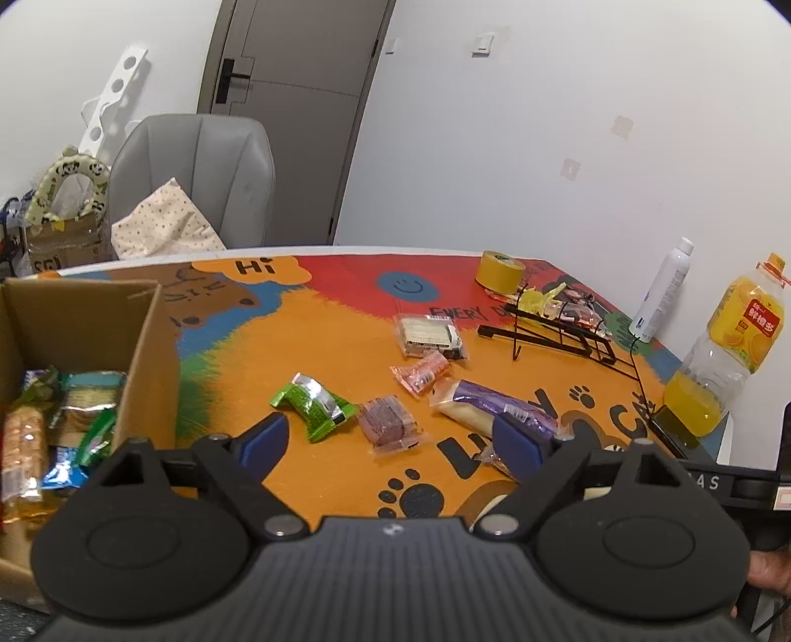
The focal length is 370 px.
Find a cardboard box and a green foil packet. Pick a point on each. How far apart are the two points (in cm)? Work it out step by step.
Cardboard box: pixel (92, 235), depth ≈ 116.2 cm
Green foil packet: pixel (322, 409), depth ≈ 27.7 cm
Gap across the image ≈ 132.9 cm
Depth gap = 116.2 - 27.7 = 88.5 cm
Distance = √(gap across the image² + depth gap²) = √(132.9² + 88.5²) = 159.7 cm
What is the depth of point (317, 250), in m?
0.577
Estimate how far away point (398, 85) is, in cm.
148.2
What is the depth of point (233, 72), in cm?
132.8
